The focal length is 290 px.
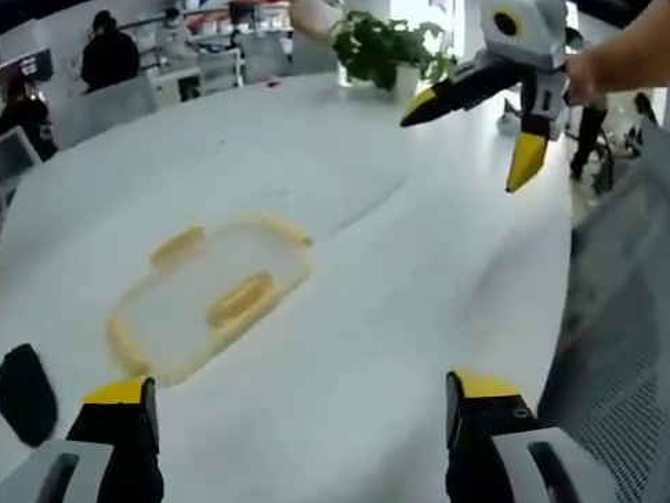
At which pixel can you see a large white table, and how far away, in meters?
(405, 283), 0.254 meters

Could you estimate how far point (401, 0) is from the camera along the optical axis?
3.697 metres

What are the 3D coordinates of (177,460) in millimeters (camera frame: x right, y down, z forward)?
(-94, 134, 129)

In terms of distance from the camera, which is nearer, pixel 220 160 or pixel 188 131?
pixel 220 160

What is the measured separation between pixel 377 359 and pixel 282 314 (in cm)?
8.2

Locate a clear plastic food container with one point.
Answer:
[210, 299]

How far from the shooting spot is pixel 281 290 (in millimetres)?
238

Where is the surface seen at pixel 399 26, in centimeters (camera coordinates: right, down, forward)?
(21.7, -66.5, 67.7)

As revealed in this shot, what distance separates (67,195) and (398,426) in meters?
0.627

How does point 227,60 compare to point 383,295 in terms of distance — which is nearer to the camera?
point 383,295

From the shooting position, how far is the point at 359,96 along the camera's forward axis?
0.838 meters

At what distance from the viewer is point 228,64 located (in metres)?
2.473

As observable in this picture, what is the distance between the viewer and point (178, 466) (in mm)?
127

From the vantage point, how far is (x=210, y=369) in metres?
0.184

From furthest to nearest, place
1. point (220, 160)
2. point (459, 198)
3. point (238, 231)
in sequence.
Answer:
1. point (220, 160)
2. point (459, 198)
3. point (238, 231)

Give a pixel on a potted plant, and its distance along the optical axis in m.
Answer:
(383,46), 0.653 m

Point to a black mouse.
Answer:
[25, 394]

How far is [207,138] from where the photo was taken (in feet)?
1.747

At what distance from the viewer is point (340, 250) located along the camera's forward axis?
28.3cm

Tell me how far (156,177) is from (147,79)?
83.8cm

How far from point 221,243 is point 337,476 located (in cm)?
23.6
